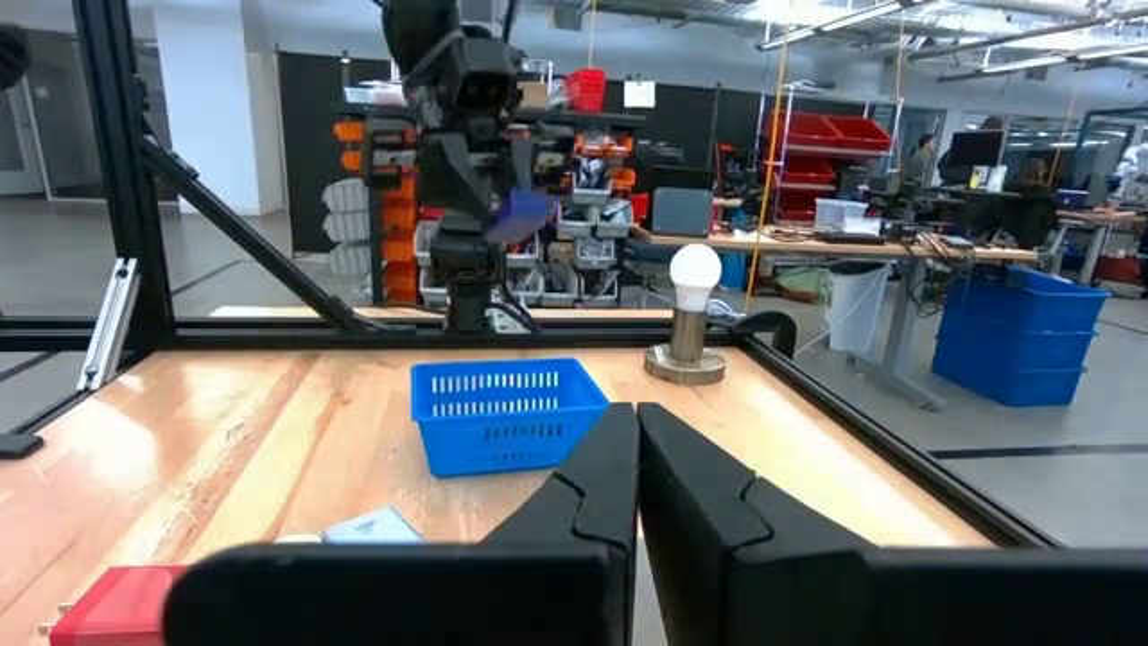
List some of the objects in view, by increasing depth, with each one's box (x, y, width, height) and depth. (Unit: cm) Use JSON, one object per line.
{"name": "red box", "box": [48, 565, 139, 81], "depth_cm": 27.9}
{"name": "light blue box", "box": [323, 506, 99, 38], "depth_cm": 34.9}
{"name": "blue plastic basket", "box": [411, 357, 197, 120], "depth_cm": 43.5}
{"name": "white light bulb", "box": [669, 244, 52, 68], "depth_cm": 66.0}
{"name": "red basket", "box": [565, 68, 41, 45], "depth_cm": 222.8}
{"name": "orange storage bin", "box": [612, 167, 25, 25], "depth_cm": 228.9}
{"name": "blue plastic basket", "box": [944, 266, 163, 66], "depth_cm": 262.7}
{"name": "white trash bin", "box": [823, 262, 67, 92], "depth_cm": 319.0}
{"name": "red shelf bin", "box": [777, 190, 43, 34], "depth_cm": 378.8}
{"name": "red shelf bin", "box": [762, 113, 81, 34], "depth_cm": 391.1}
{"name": "red shelf bin", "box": [780, 156, 56, 29], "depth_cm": 391.3}
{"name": "computer monitor", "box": [947, 131, 57, 36], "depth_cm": 399.6}

